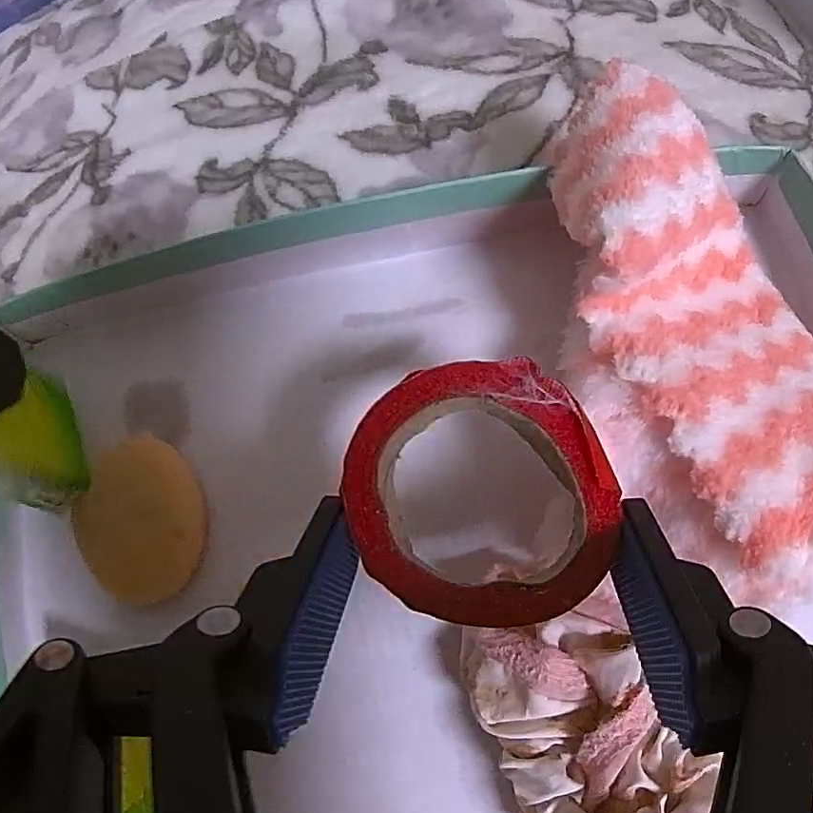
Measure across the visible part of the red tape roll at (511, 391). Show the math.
True size ≈ 5.3 cm
Edges: (448, 364), (513, 626)
Size in pixels = sqrt((513 - 448)^2 + (626 - 364)^2) = 270 px
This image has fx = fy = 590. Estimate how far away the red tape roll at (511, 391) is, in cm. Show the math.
Depth = focal length * true size / size in pixels = 590 * 5.3 / 270 = 11.6 cm
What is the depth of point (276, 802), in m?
0.130
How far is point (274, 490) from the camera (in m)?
0.162
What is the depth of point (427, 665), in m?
0.143
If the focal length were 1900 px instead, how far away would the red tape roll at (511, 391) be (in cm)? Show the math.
Depth = focal length * true size / size in pixels = 1900 * 5.3 / 270 = 37.3 cm
